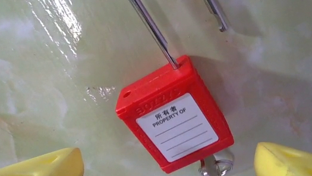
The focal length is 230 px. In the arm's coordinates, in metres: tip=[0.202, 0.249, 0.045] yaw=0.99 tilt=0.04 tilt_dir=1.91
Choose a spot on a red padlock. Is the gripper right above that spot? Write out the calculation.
Red padlock: at (175, 120)
Going straight down, the gripper lands at: (167, 134)
Error right in the picture ~ 0.004 m
Error up in the picture ~ 0.007 m
Picture right, in the arm's axes = (cos(yaw), sin(yaw)) = (cos(0.99), sin(0.99)) = (0.549, 0.836)
Picture up, in the arm's axes = (-sin(yaw), cos(yaw)) = (-0.836, 0.549)
Move = error right * picture right + error up * picture up = 0.004 * (0.549, 0.836) + 0.007 * (-0.836, 0.549) = (-0.004, 0.007) m
Goal = tip + move = (0.202, 0.249) + (-0.004, 0.007) = (0.198, 0.256) m
Distance to move = sqrt((-0.004)**2 + 0.007**2) = 0.008 m
Lined up (within 0.02 m)? 0.008 < 0.02, so yes
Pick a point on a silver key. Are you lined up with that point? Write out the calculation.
Silver key: at (215, 169)
Going straight down, the gripper lands at: (167, 134)
Error right in the picture ~ 0.029 m
Error up in the picture ~ -0.038 m
Picture right, in the arm's axes = (cos(yaw), sin(yaw)) = (cos(0.99), sin(0.99)) = (0.549, 0.836)
Picture up, in the arm's axes = (-sin(yaw), cos(yaw)) = (-0.836, 0.549)
Move = error right * picture right + error up * picture up = 0.029 * (0.549, 0.836) + (-0.038) * (-0.836, 0.549) = (0.048, 0.003) m
Goal = tip + move = (0.202, 0.249) + (0.048, 0.003) = (0.250, 0.252) m
Distance to move = sqrt(0.048**2 + 0.003**2) = 0.048 m
Lined up (within 0.02 m)? 0.048 >= 0.02, so no
